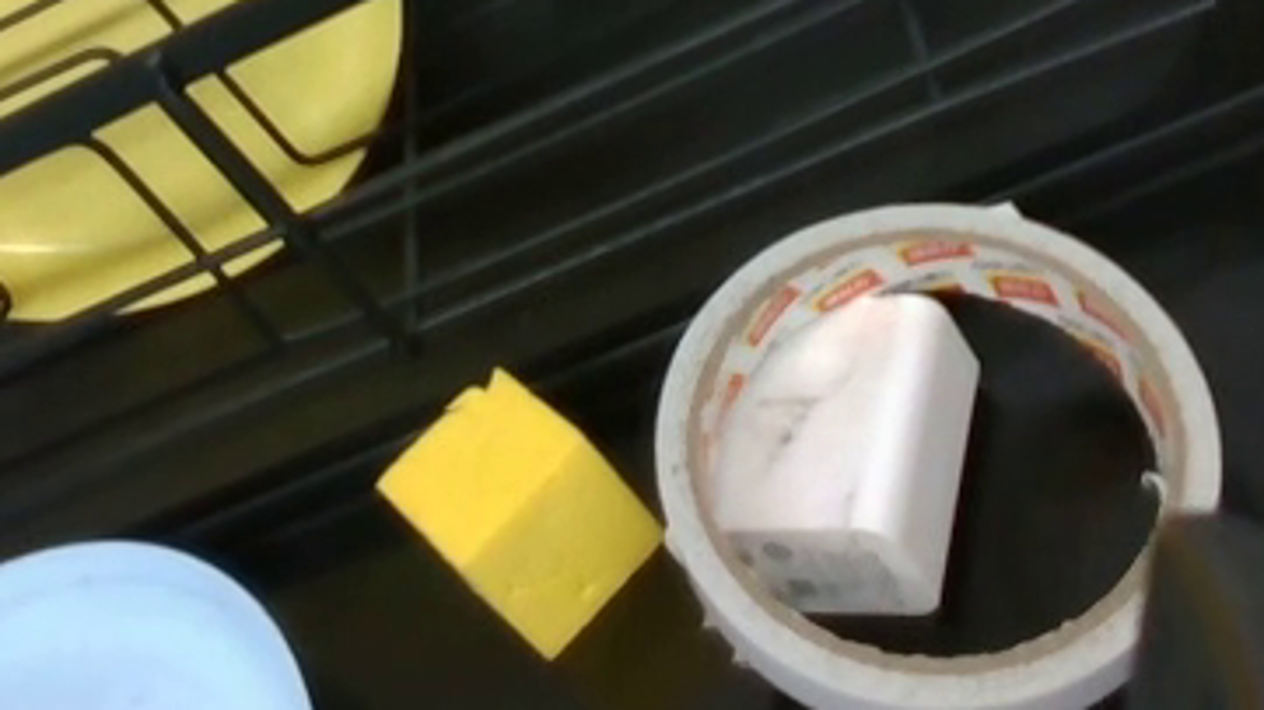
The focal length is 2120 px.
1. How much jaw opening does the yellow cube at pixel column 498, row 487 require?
4.9 cm
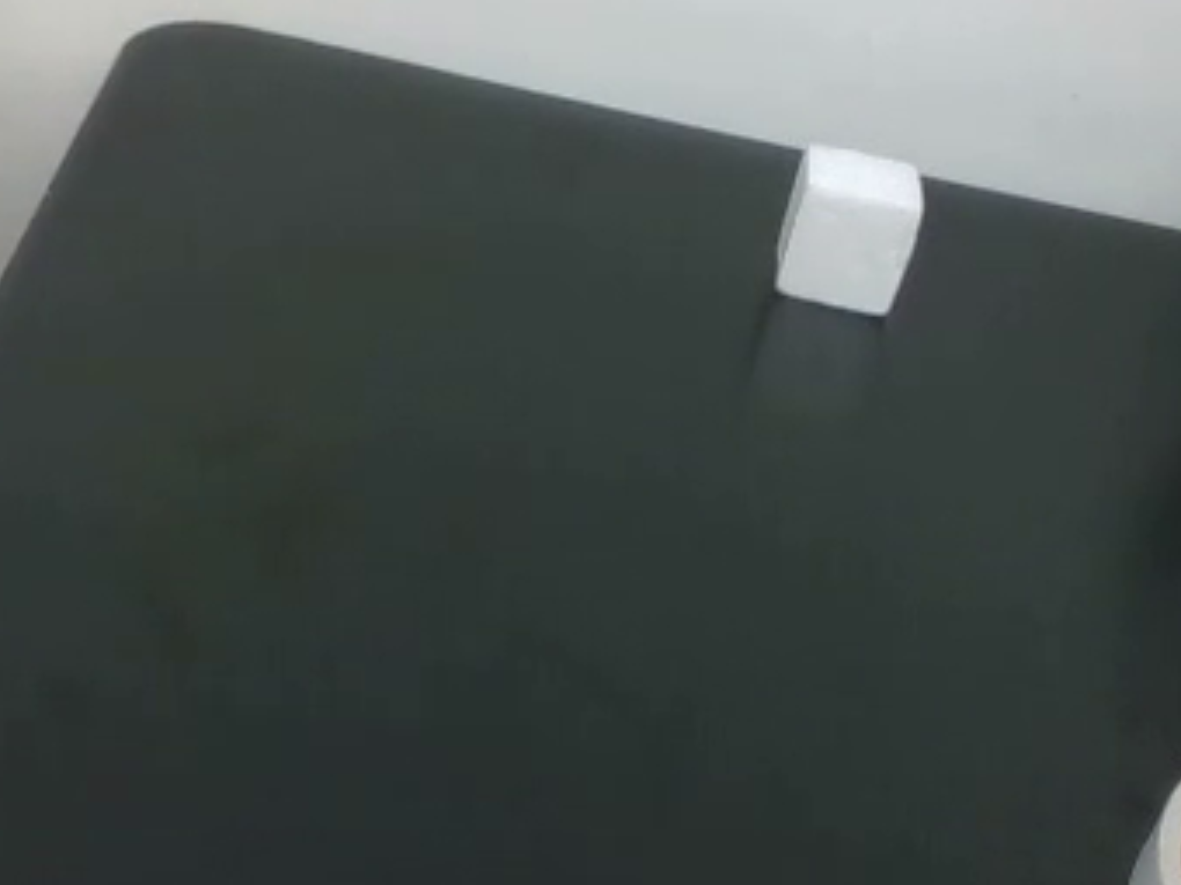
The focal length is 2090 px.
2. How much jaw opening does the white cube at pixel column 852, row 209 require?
3.7 cm
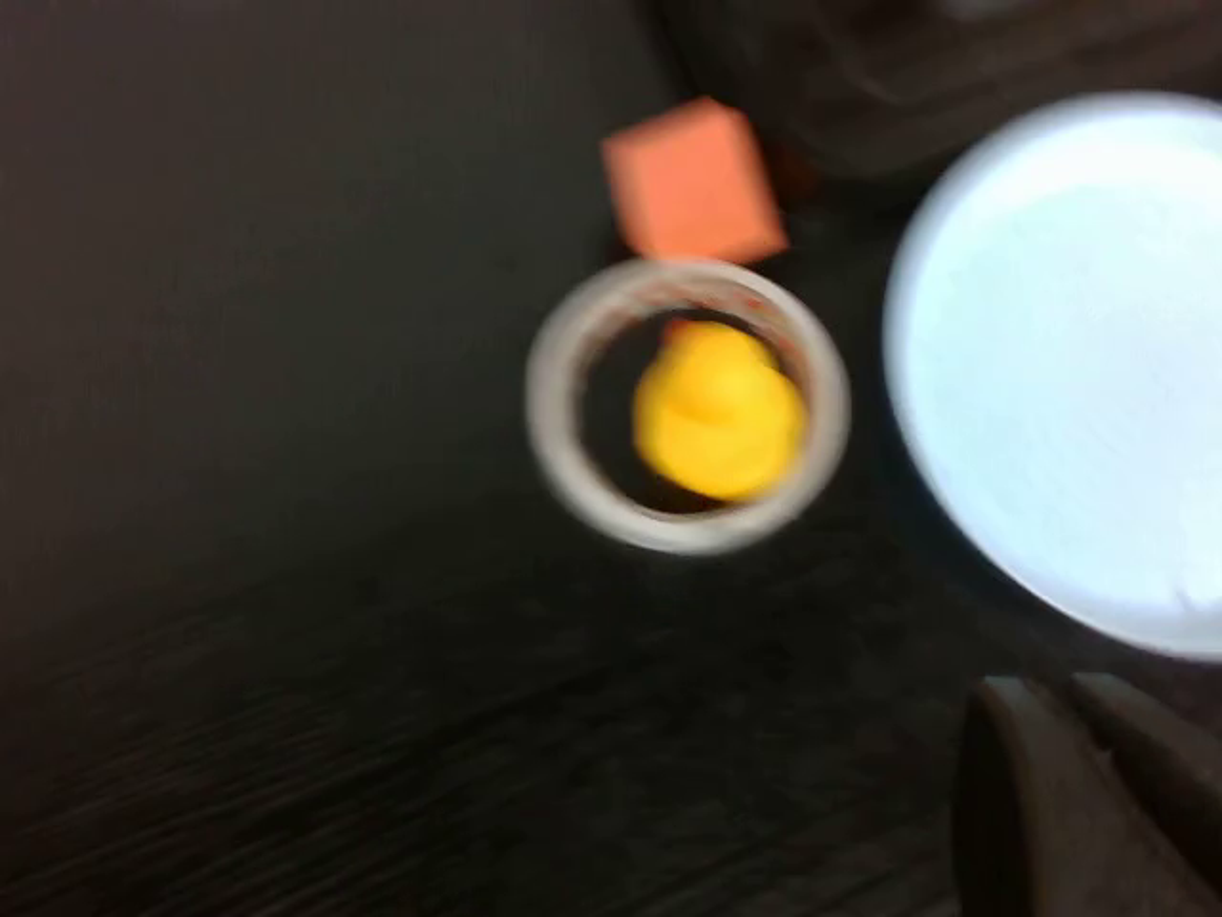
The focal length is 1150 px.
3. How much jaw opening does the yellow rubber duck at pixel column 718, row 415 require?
5.8 cm
